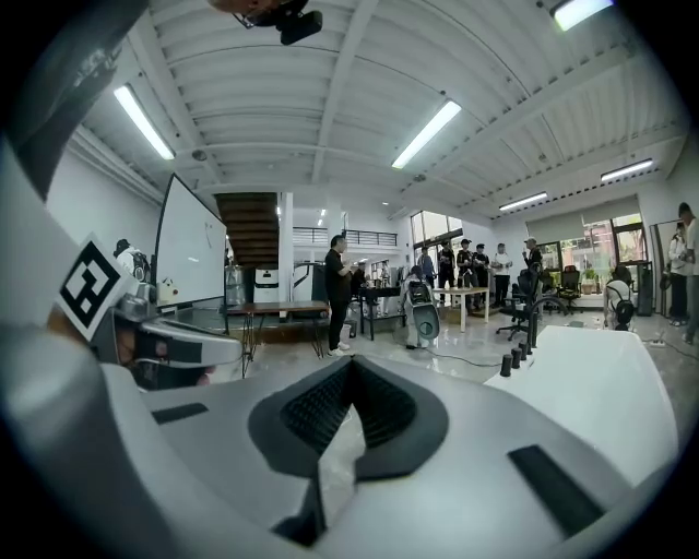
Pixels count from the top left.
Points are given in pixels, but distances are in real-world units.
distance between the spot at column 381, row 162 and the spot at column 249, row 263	390 centimeters
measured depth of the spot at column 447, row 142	180 centimeters
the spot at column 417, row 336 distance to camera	218 centimeters
